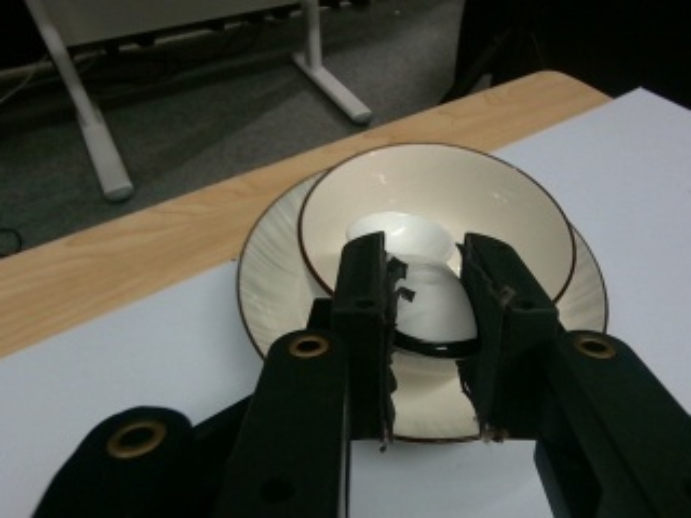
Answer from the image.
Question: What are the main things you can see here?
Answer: Bowl, plate, black gripper, table, white covering

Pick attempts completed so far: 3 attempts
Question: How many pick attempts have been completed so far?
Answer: So far, 3 attempts have been completed.

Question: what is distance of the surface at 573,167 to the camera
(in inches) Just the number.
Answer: 13.2

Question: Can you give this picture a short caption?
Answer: Gripper reaching over stacked dishes

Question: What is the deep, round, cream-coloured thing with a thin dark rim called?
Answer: Bowl

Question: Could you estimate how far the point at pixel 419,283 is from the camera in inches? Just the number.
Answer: 4.2

